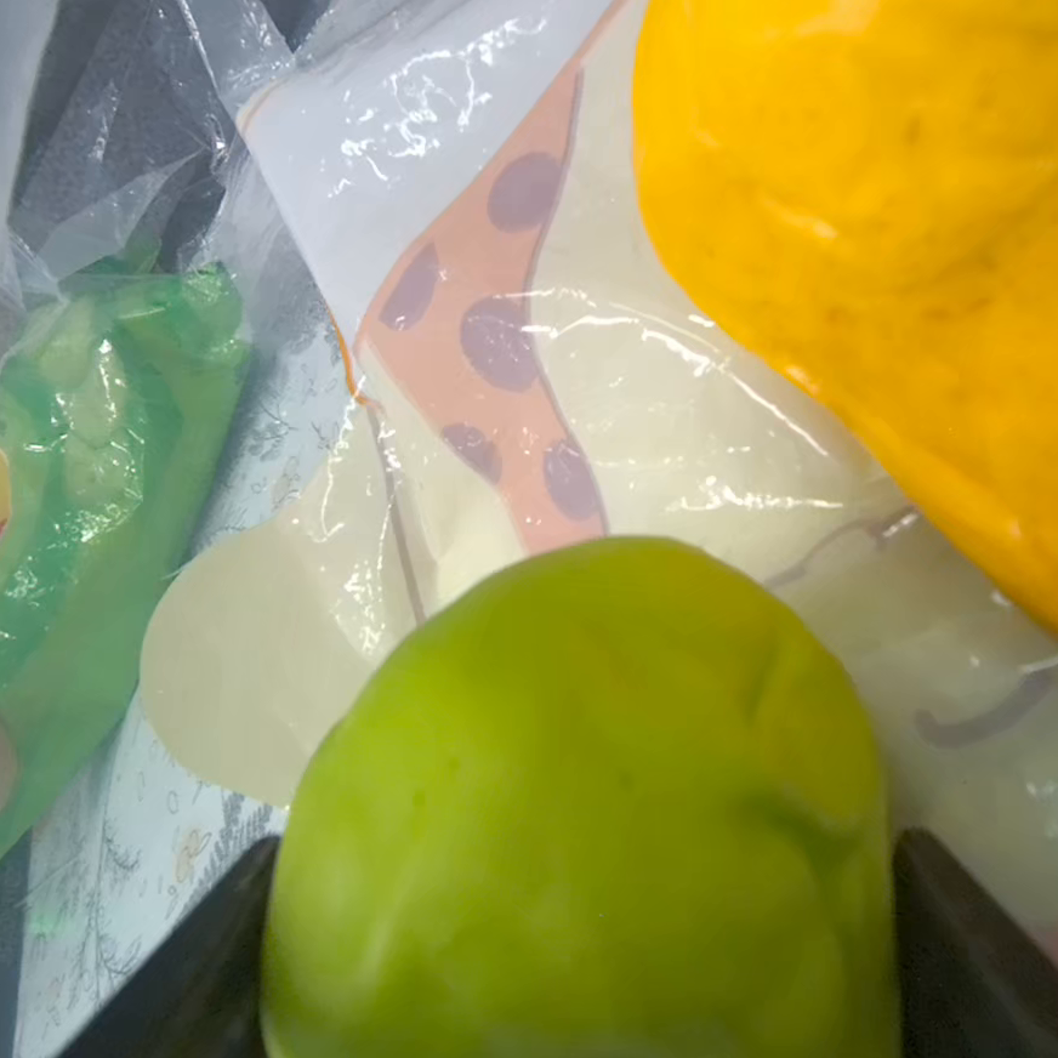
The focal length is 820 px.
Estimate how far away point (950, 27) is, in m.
0.063
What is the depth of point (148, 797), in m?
0.269
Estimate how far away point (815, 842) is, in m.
0.070
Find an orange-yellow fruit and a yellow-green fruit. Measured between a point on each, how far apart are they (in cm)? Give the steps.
Orange-yellow fruit: pixel (1002, 16), depth ≈ 6.2 cm
Yellow-green fruit: pixel (582, 936), depth ≈ 6.1 cm
Difference across the image ≈ 7.2 cm
Depth difference = 6.2 - 6.1 = 0.1 cm
Straight-line distance = √(difference across the image² + depth difference²) = √(7.2² + 0.1²) = 7.2 cm
